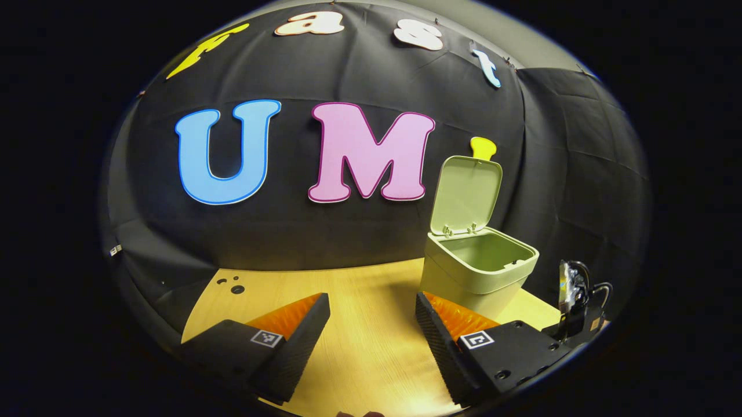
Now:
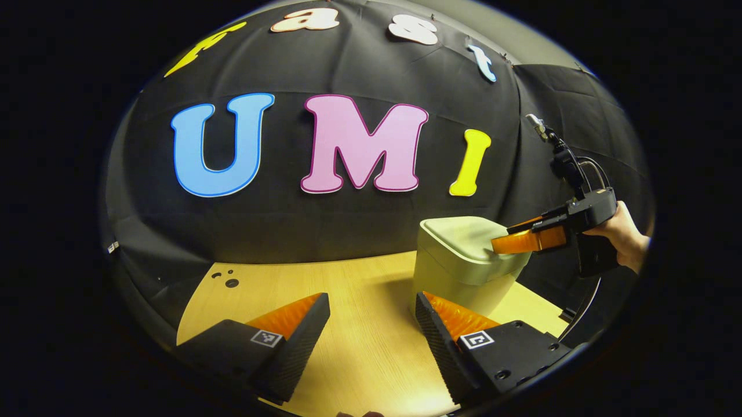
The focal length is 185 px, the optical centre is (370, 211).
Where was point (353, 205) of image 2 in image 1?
[360, 214]
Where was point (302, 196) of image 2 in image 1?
[309, 205]
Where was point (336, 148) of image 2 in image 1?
[344, 157]
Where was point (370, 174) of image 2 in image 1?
[378, 183]
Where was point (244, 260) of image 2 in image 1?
[249, 266]
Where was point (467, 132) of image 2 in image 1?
[473, 140]
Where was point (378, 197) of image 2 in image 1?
[385, 206]
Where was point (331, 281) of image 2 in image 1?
[337, 288]
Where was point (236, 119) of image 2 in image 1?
[243, 126]
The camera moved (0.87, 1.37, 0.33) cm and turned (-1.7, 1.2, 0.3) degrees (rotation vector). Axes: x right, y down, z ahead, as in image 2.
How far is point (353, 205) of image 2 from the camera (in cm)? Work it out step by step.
In image 1: (360, 214)
Lens distortion: small
Corrected for the turn = (360, 214) rotated by (1.7, -1.2, -0.3) degrees = (356, 209)
Disparity in y = 209 - 205 = 4 px, too small to triangulate
Depth: about 54.0 cm
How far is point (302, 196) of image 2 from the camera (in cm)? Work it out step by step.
In image 1: (309, 205)
Lens distortion: small
Corrected for the turn = (309, 205) rotated by (1.7, -1.2, -0.3) degrees = (305, 200)
Disparity in y = 200 - 196 = 4 px, too small to triangulate
Depth: about 48.7 cm
